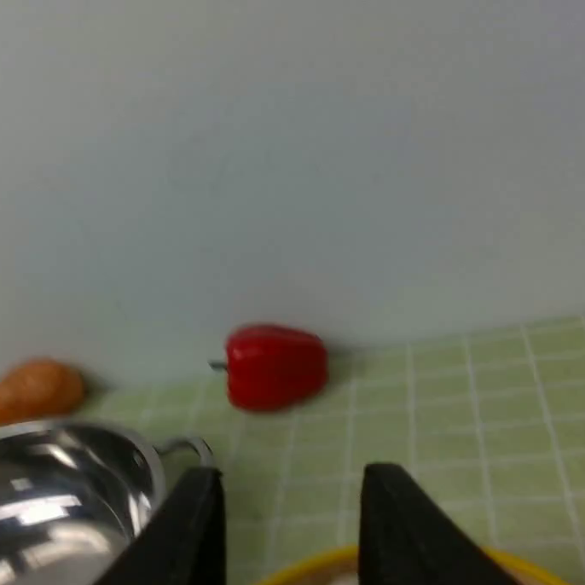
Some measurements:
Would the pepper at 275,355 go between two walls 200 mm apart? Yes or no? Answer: yes
